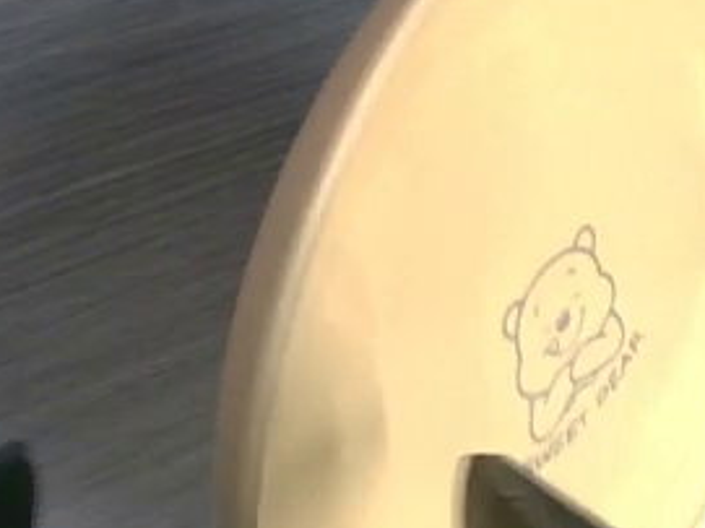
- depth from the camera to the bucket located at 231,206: Not visible.
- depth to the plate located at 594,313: 21 centimetres.
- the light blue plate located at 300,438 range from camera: No light blue plate in this image.
